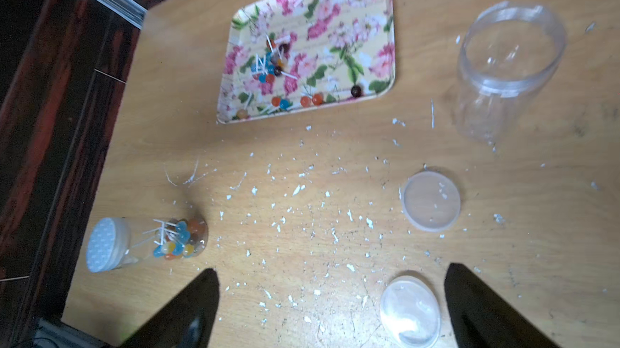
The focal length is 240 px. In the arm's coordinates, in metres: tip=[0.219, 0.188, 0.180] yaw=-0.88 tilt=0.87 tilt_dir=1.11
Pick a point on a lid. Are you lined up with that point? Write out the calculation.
Lid: at (410, 308)
Going straight down, the gripper lands at: (403, 248)
Offset right in the picture ≈ 0.002 m
Offset up in the picture ≈ -0.051 m
Picture right, in the arm's axes = (cos(yaw), sin(yaw)) = (cos(-0.88), sin(-0.88)) = (0.637, -0.771)
Picture up, in the arm's axes = (-sin(yaw), cos(yaw)) = (0.771, 0.637)
Move = offset right * picture right + offset up * picture up = 0.002 * (0.637, -0.771) + (-0.051) * (0.771, 0.637) = (-0.038, -0.034) m
Goal = tip + move = (0.219, 0.188) + (-0.038, -0.034) = (0.181, 0.154) m
Distance to move = sqrt((-0.038)^2 + (-0.034)^2) = 0.051 m
Lined up (within 0.02 m)? 0.051 >= 0.02, so no
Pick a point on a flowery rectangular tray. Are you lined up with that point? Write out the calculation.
Flowery rectangular tray: at (325, 22)
Going straight down, the gripper lands at: (403, 248)
Offset right in the picture ≈ -0.090 m
Offset up in the picture ≈ 0.293 m
Picture right, in the arm's axes = (cos(yaw), sin(yaw)) = (cos(-0.88), sin(-0.88)) = (0.637, -0.771)
Picture up, in the arm's axes = (-sin(yaw), cos(yaw)) = (0.771, 0.637)
Move = offset right * picture right + offset up * picture up = -0.090 * (0.637, -0.771) + 0.293 * (0.771, 0.637) = (0.169, 0.256) m
Goal = tip + move = (0.219, 0.188) + (0.169, 0.256) = (0.388, 0.444) m
Distance to move = sqrt(0.169^2 + 0.256^2) = 0.307 m
Lined up (within 0.02 m)? 0.307 >= 0.02, so no
